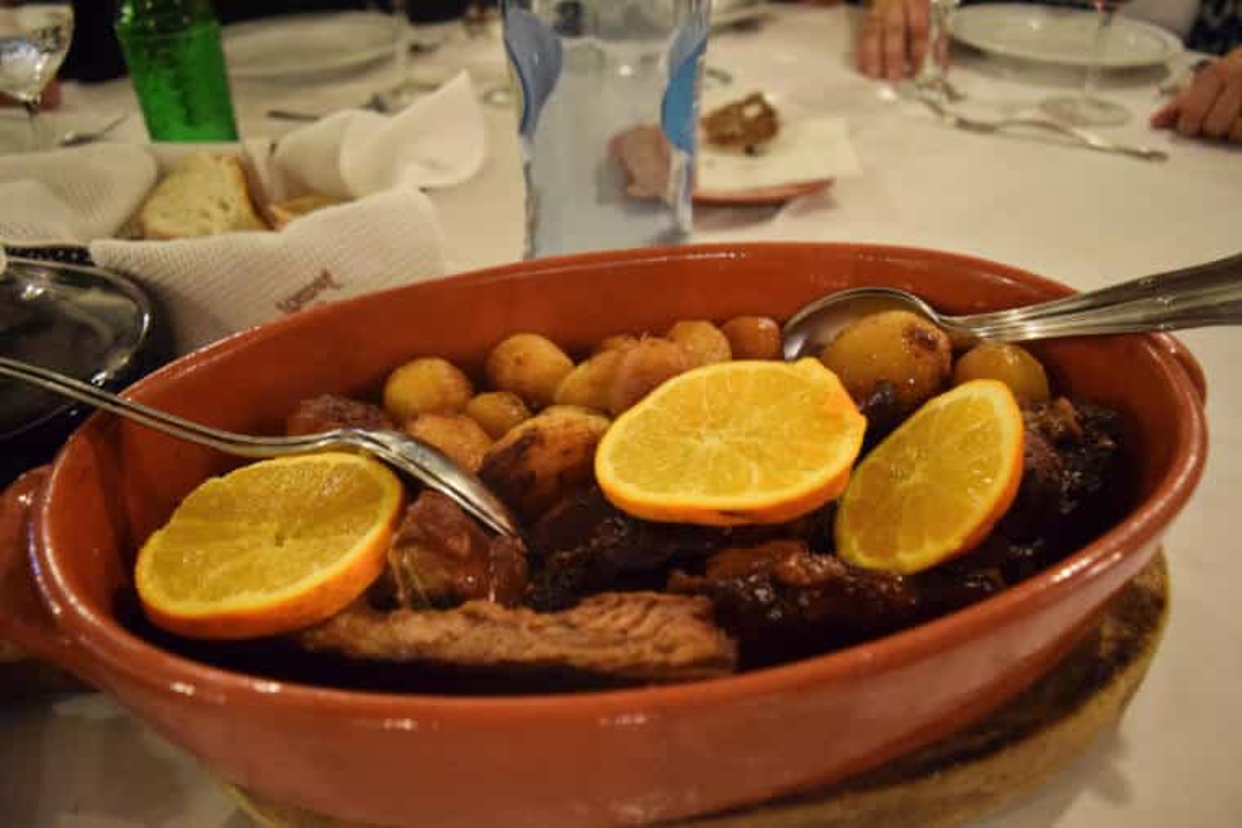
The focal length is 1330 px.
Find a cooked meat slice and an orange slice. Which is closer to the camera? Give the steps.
Cooked meat slice: pixel (545, 636), depth ≈ 34.9 cm
Orange slice: pixel (272, 547), depth ≈ 38.7 cm
Compare the depths: 34.9 < 38.7
Closer to the camera: cooked meat slice
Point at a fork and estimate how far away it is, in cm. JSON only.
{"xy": [1046, 126], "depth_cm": 86.0}
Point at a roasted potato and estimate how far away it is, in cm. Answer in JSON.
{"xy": [545, 459], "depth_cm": 42.2}
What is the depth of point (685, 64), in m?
0.579
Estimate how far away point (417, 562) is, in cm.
38.3
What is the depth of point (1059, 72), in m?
0.968
